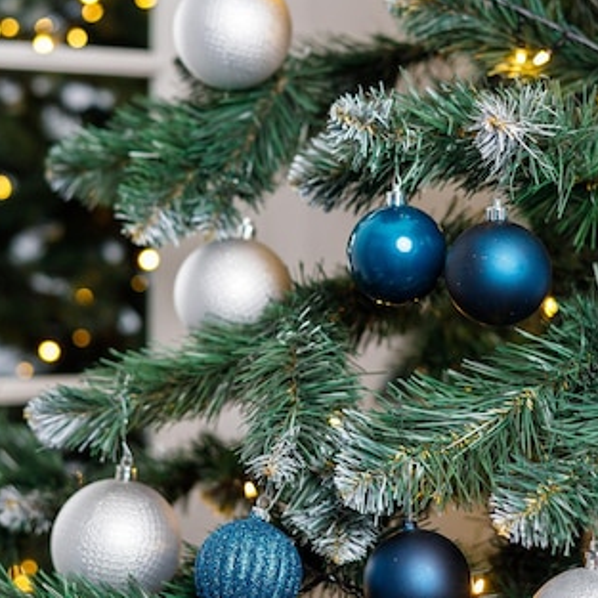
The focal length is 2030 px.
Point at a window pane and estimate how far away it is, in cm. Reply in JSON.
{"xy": [21, 230], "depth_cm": 183.8}
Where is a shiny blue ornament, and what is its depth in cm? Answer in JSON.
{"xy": [497, 270], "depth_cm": 115.3}
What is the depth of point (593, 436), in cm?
109.1
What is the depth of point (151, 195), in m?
1.349
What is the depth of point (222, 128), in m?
1.373
